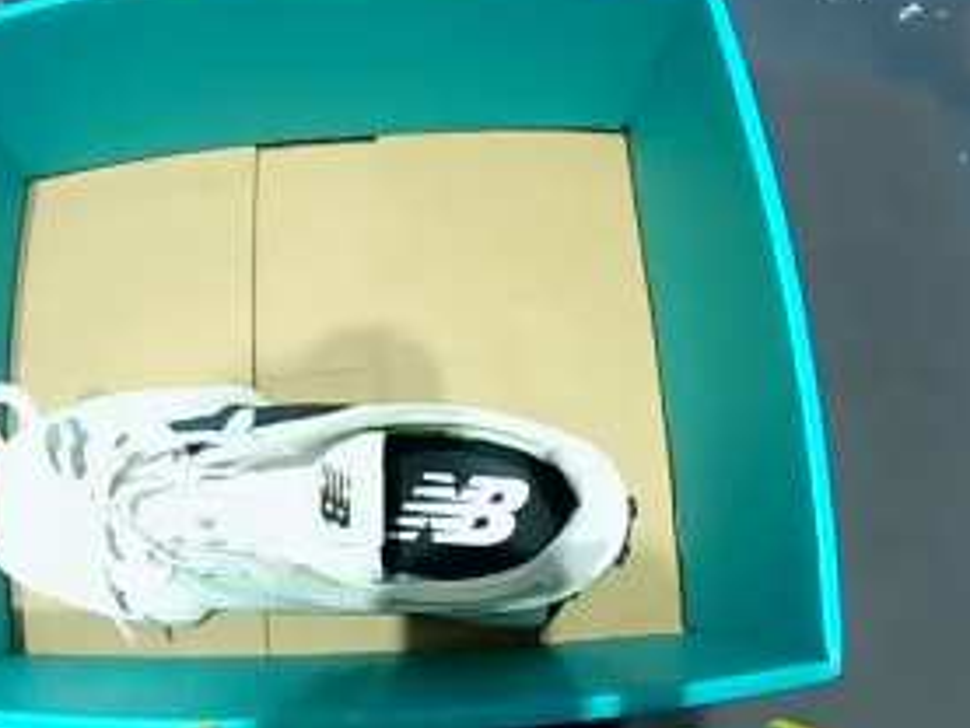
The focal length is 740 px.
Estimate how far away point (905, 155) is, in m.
0.44
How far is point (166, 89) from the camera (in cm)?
30.7
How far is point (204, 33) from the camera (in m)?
0.27
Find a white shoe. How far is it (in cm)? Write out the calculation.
Location: (288, 509)
Opposite edges: (304, 407), (304, 614)
Size in pixels = 614 - 407 = 207 px
Physical size ~ 7.6 cm
Depth = focal length * physical size / size in pixels = 740 * 7.6 / 207 = 27.2 cm
